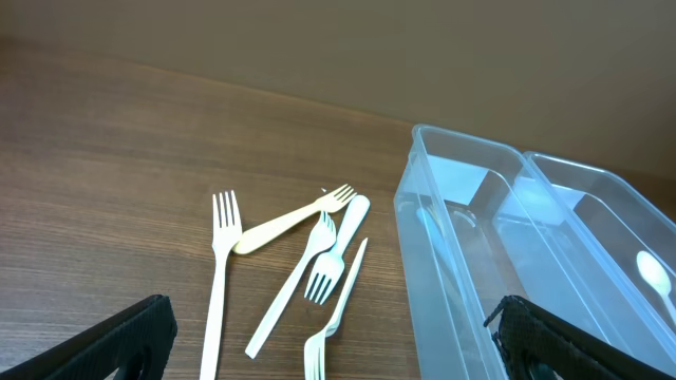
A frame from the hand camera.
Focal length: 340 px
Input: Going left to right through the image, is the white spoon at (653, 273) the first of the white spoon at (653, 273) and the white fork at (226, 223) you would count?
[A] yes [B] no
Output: B
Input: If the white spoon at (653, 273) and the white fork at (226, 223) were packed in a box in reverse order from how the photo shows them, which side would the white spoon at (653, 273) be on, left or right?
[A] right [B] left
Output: B
